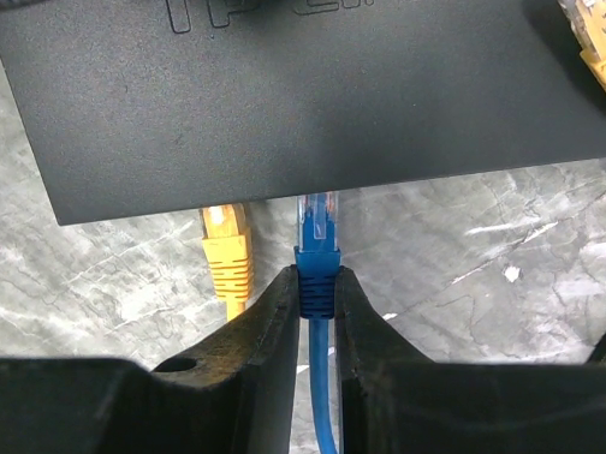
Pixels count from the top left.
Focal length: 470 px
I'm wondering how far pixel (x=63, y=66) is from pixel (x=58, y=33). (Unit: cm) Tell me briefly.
Close to 0.8 centimeters.
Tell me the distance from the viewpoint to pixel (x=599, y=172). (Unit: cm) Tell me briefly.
14.3 centimeters or so.
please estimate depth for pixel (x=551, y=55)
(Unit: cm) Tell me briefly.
10.9 centimeters.
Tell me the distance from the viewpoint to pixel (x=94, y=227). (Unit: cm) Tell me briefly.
Close to 16.2 centimeters.
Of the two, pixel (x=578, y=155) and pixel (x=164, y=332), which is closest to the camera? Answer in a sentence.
Pixel (x=578, y=155) is closest.
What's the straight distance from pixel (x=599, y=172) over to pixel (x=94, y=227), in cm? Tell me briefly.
Around 16.5 centimeters, point to point.
